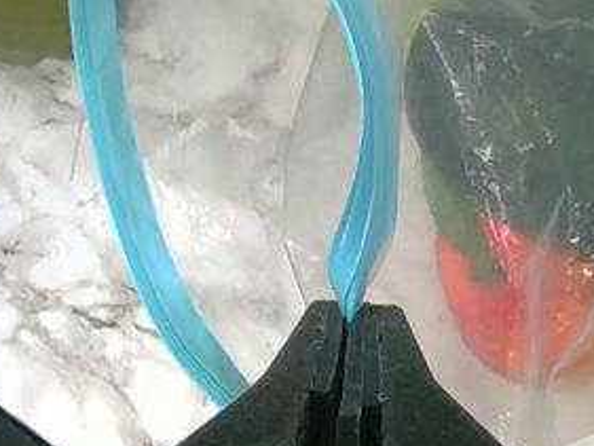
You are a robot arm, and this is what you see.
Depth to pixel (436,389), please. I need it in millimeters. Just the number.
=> 102
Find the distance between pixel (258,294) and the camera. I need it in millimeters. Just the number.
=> 382
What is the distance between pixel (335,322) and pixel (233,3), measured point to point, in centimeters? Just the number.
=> 28.5
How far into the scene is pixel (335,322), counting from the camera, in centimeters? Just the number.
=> 13.2
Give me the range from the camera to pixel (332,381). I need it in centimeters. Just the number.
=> 11.0
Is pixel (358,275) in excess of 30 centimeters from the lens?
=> no
